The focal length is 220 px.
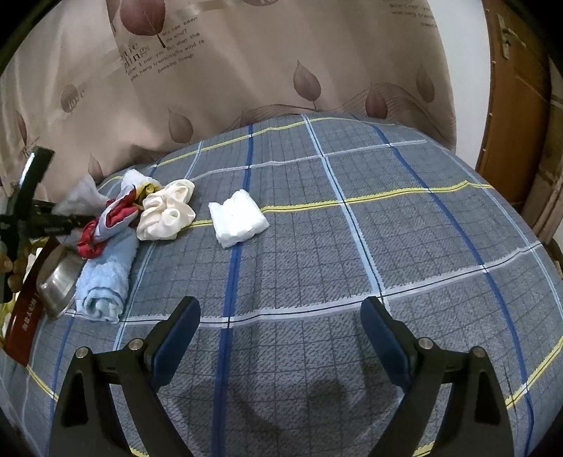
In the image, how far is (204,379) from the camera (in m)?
0.106

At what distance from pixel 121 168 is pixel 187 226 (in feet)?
1.240

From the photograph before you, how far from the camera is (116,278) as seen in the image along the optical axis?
150mm

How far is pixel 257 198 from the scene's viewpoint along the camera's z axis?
233mm

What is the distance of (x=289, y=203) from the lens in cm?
21.7

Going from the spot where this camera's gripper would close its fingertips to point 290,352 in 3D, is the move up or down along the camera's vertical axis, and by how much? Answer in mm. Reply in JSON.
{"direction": "down", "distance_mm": 29}

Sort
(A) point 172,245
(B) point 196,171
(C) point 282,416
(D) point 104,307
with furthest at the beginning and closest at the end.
(B) point 196,171
(A) point 172,245
(D) point 104,307
(C) point 282,416

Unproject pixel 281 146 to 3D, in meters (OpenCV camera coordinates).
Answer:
(0.001, -0.141, 0.312)

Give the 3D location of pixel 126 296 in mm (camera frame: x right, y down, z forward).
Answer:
(-140, 52, 157)

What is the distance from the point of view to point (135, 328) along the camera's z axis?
5.38 inches

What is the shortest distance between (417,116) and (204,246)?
0.499 m

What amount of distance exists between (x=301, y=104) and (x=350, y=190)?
0.279 m

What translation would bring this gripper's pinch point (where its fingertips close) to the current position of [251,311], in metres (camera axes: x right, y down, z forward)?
(-0.021, 0.012, 0.009)

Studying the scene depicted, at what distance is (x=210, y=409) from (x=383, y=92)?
56.0 centimetres

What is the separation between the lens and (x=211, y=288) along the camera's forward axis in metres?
0.157

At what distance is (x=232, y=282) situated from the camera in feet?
0.522

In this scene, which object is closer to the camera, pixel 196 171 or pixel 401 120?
pixel 196 171

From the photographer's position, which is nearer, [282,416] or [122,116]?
[282,416]

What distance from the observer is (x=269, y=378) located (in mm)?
104

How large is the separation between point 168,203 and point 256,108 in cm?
27.5

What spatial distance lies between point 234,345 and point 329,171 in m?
0.213

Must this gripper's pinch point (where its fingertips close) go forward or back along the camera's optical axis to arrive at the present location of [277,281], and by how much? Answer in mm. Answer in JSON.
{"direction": "forward", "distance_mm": 23}

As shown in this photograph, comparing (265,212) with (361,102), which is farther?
(361,102)

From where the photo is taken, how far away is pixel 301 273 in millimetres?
154

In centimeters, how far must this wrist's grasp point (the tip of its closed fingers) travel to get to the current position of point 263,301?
1.9

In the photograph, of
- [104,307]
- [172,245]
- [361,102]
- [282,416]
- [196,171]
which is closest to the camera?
[282,416]

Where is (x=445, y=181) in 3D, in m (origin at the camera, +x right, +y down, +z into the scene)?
(0.198, -0.068, 0.199)
